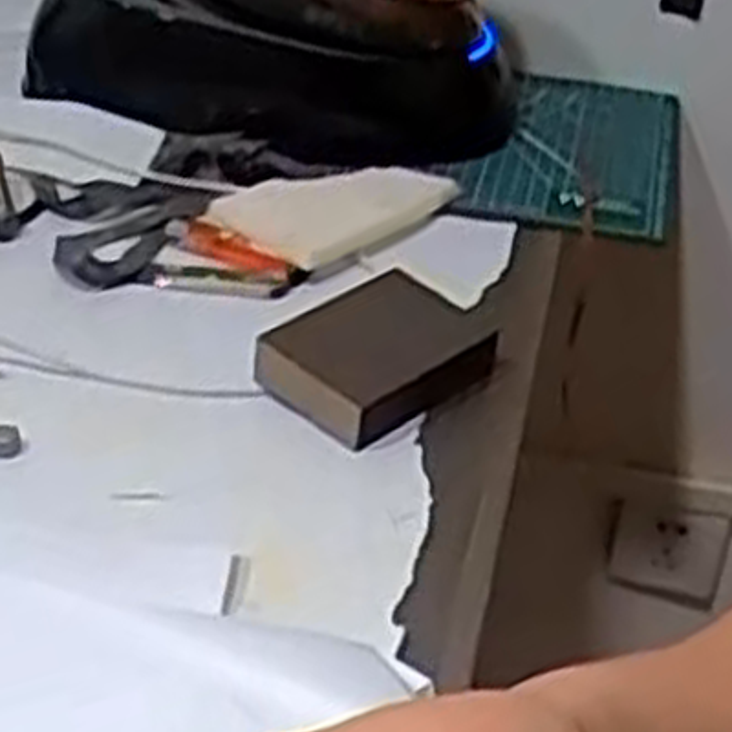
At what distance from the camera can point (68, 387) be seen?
0.681 metres

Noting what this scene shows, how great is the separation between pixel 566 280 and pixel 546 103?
0.705 feet

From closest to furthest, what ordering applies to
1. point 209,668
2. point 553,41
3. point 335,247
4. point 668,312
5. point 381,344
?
point 209,668, point 381,344, point 335,247, point 553,41, point 668,312

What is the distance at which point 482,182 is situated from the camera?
88.0 centimetres

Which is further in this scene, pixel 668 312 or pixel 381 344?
pixel 668 312

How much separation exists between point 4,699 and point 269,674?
0.097 m

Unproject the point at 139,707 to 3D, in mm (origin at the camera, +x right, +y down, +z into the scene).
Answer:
(-80, 120, 500)

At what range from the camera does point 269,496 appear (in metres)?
0.621

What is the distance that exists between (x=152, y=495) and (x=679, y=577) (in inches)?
28.21

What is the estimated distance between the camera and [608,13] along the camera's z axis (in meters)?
0.995

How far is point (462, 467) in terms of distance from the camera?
686 millimetres

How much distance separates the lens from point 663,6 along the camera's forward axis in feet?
3.257

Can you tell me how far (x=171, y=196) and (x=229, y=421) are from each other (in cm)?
22.4

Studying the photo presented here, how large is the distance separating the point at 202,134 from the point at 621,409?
0.449 metres

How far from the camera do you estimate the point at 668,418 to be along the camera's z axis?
1.178m

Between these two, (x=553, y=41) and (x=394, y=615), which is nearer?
(x=394, y=615)

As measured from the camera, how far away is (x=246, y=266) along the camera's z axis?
77.8 cm

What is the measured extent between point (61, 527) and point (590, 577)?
70.3 cm

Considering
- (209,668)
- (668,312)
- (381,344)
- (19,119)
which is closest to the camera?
(209,668)

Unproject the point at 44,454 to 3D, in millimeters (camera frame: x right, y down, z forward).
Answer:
(-143, 40, 637)

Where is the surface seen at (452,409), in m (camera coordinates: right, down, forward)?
(0.041, 0.021, 0.686)

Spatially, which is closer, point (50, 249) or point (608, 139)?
point (50, 249)

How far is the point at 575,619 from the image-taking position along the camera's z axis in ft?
3.971
